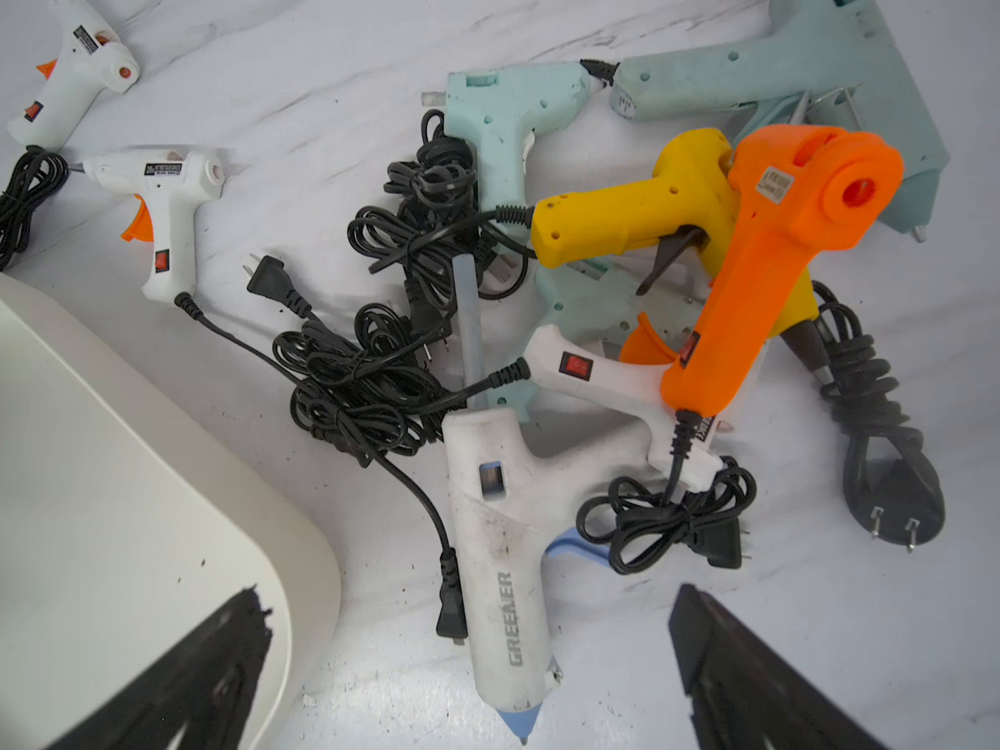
how much left or right till im lined up with the big white gun at [499, 564]
Use cm. Leave out the unit. Count right as positive.
+1.1
Align with the mint guns at [506, 124]: left or right?
right
In image terms, is the orange gun at [752, 260] left of the end effector?
nope
With respect to the gripper, is the yellow gun at [622, 220] located on the left or on the right?
right
